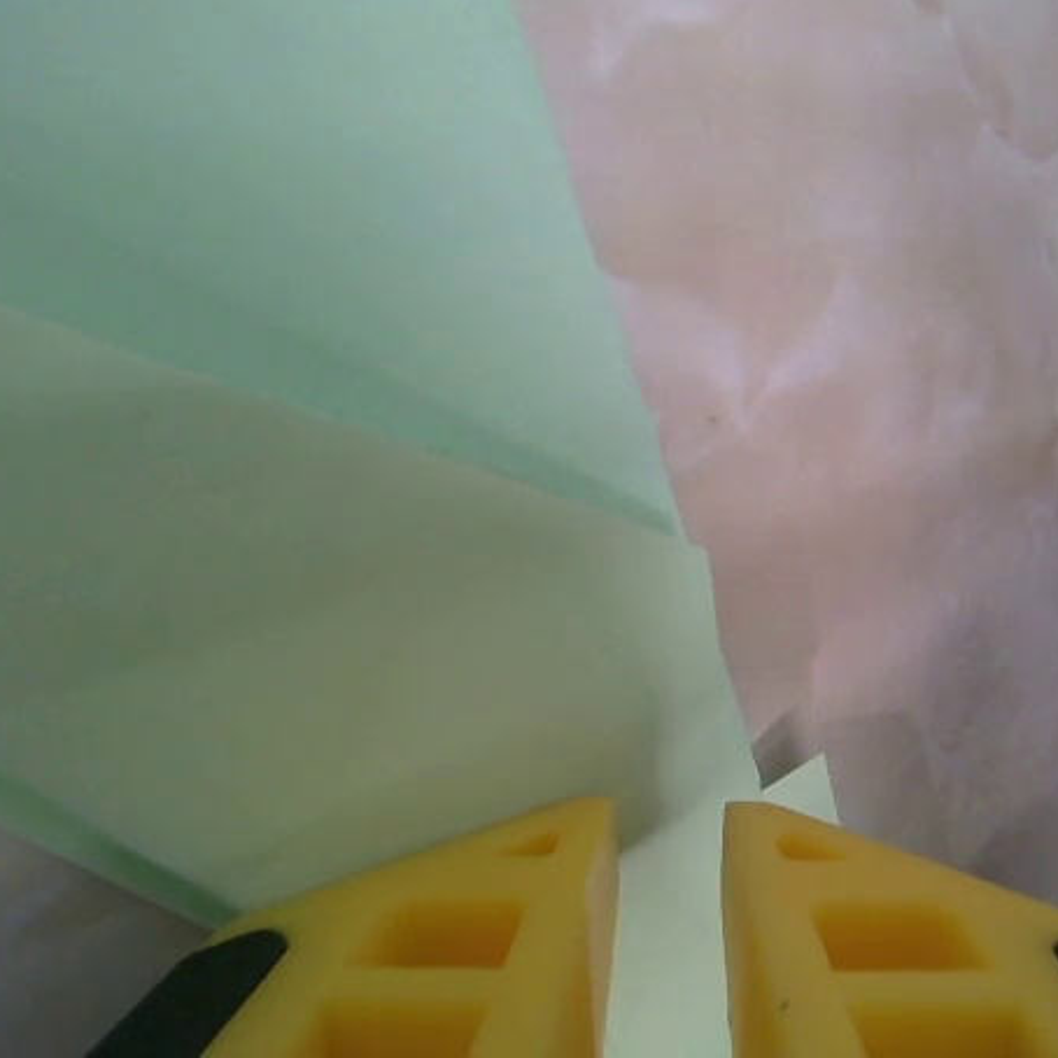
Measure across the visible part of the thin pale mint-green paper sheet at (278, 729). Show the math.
Physical span ≈ 4.0 cm
Opposite edges: (215, 917), (377, 438)
Span in pixels = sqrt((377 - 215)^2 + (917 - 438)^2) = 506 px
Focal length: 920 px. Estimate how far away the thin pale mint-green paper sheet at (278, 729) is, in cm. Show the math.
Distance from the camera = focal length * physical span / span in pixels = 920 * 4.0 / 506 = 7.3 cm
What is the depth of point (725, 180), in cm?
9.9
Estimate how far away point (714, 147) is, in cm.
9.7
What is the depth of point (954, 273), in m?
0.13
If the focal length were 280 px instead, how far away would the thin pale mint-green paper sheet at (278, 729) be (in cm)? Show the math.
Distance from the camera = focal length * physical span / span in pixels = 280 * 4.0 / 506 = 2.2 cm
